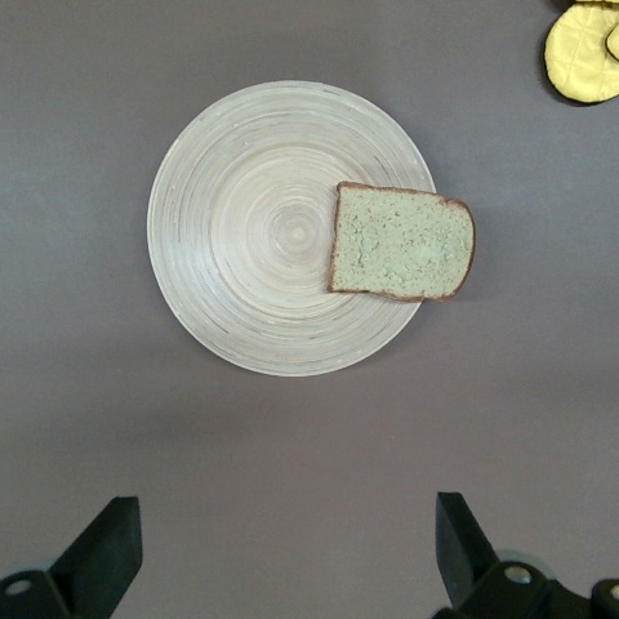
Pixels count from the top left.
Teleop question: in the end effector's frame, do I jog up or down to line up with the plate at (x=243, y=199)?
Go up.

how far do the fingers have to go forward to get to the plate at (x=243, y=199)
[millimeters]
About 385 millimeters along the axis.

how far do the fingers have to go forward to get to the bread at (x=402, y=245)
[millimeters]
About 348 millimeters along the axis.

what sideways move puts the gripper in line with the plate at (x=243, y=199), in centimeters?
About 7.5 centimeters left, I think.

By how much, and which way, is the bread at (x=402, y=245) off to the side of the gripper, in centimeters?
For the bread at (x=402, y=245): 9.0 centimeters right.

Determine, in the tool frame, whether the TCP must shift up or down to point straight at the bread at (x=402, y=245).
The gripper should go up.

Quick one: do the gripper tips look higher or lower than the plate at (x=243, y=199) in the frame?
In the frame, the gripper tips appear lower than the plate at (x=243, y=199).

